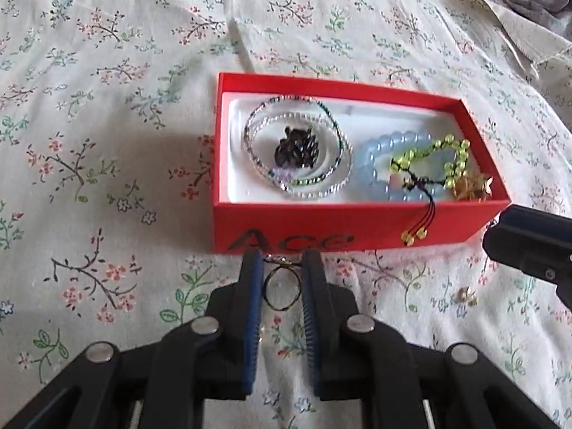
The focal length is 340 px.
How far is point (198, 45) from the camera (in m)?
0.33
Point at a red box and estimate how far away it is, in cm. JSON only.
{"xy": [293, 227], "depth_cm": 16.7}
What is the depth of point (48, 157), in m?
0.20
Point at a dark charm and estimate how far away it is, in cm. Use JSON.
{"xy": [299, 149], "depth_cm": 18.3}
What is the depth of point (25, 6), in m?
0.29
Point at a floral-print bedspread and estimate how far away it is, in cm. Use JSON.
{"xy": [33, 149], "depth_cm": 20.4}
